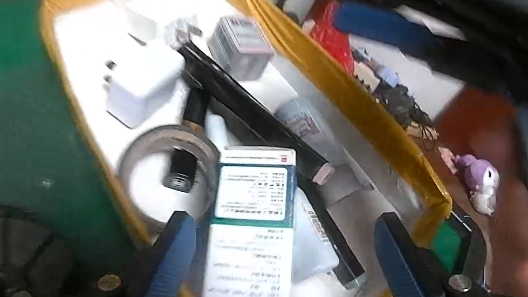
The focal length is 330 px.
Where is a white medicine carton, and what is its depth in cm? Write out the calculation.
Position in the image: (253, 237)
Edge pixels: (208, 229), (294, 236)
Size in the image = sqrt((294 - 208)^2 + (236 - 229)^2) = 86 px
Actual size ≈ 3.2 cm
Distance from the camera = focal length * actual size / size in the image = 330 * 3.2 / 86 = 12.3 cm
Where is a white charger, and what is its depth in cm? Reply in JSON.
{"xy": [143, 86], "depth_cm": 15.6}
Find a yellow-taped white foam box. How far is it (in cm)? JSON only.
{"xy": [331, 81], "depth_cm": 23.9}
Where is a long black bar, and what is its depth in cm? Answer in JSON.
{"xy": [256, 113], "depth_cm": 18.3}
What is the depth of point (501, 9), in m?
0.08
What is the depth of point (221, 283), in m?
0.11
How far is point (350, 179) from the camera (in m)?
0.20
